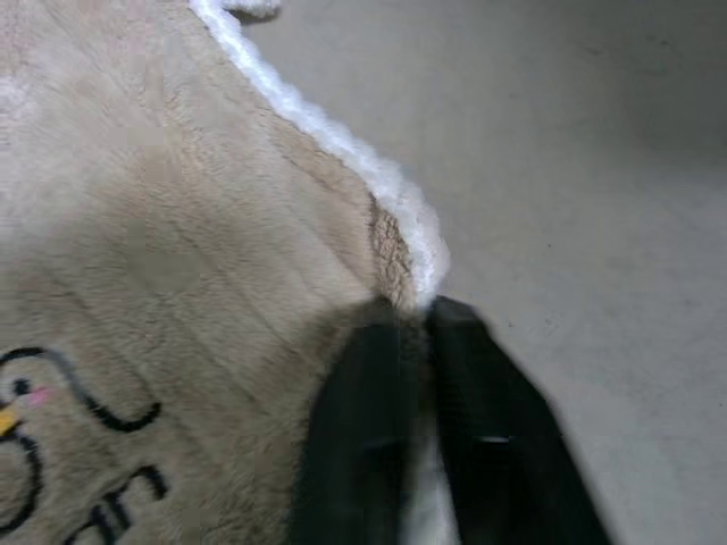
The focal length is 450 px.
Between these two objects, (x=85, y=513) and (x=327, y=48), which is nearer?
(x=85, y=513)

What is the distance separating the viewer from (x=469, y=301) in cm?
10.7

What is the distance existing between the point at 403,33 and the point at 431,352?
103 millimetres

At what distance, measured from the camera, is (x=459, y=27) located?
0.136 meters

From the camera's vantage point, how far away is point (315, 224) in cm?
10.2

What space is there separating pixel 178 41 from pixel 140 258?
0.059 metres

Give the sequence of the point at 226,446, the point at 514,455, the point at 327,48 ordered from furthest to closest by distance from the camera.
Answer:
1. the point at 327,48
2. the point at 226,446
3. the point at 514,455

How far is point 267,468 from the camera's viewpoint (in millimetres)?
83

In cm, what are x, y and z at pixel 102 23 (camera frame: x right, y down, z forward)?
(-6.7, -6.5, 11.4)

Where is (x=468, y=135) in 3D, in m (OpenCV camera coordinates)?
(0.029, -0.038, 0.123)

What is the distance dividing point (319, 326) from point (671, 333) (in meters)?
0.083

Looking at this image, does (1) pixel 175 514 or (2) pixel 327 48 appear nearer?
(1) pixel 175 514

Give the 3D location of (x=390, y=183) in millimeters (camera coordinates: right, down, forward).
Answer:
(6, -21, 102)

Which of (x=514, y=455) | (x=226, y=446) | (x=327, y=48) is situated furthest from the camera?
(x=327, y=48)

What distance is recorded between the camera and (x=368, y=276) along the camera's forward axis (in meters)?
0.098

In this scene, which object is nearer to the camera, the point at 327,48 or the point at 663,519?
the point at 663,519

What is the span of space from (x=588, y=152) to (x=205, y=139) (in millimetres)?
100

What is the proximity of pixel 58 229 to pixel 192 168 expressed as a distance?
0.032 m

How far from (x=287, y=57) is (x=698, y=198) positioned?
119 millimetres

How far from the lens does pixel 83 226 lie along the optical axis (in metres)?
0.098

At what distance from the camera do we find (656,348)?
10.4 centimetres

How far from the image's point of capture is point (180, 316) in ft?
0.304

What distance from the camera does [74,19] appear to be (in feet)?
0.375
